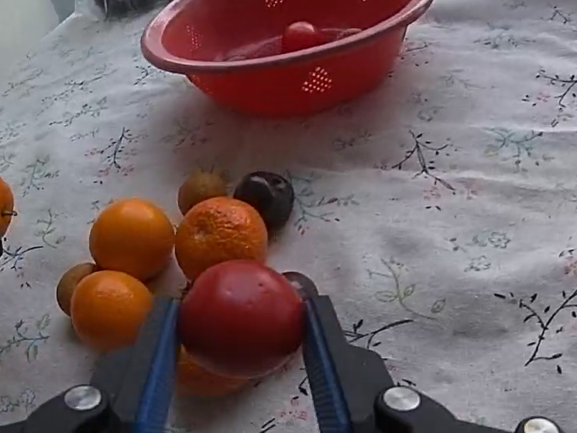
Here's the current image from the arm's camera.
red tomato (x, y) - (242,315)
